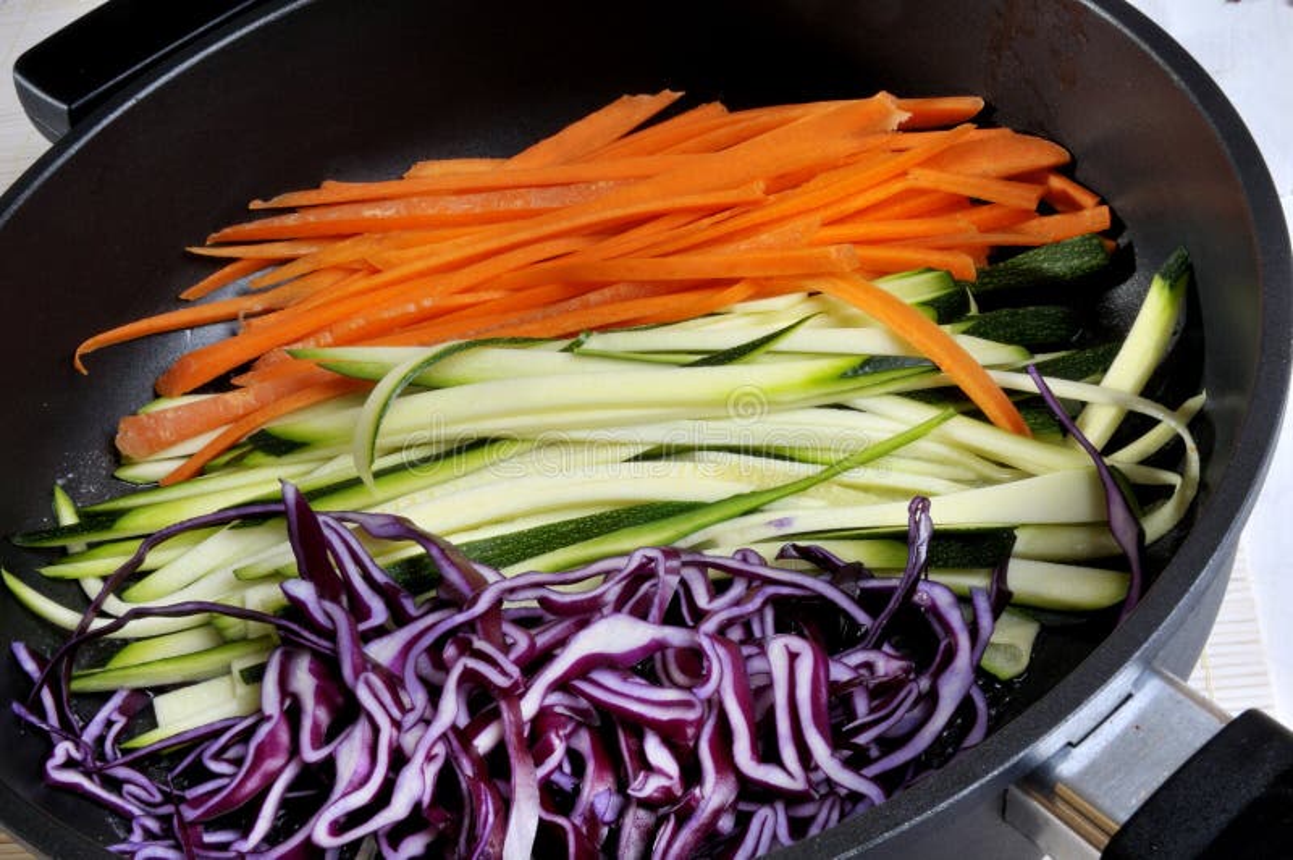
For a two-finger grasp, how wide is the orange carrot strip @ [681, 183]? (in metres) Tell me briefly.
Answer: That'd be about 0.007m.
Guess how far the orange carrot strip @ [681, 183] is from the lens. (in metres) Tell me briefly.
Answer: About 0.348m.
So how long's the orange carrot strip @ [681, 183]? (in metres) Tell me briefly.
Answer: I'd guess 0.100m.
